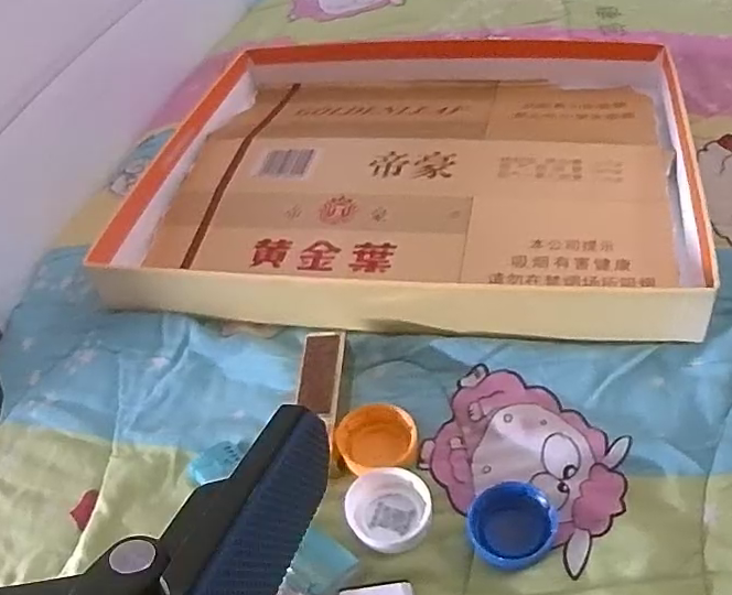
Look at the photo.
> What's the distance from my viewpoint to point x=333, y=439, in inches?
I'd estimate 10.0 inches.
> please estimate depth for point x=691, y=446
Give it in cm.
Point x=691, y=446 sits about 23.3 centimetres away.
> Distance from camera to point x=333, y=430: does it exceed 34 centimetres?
No.
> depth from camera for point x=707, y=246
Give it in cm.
Roughly 26.5 centimetres from the viewpoint.
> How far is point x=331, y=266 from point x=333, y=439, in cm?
Best guess: 10.9 centimetres.
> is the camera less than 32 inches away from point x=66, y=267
Yes.
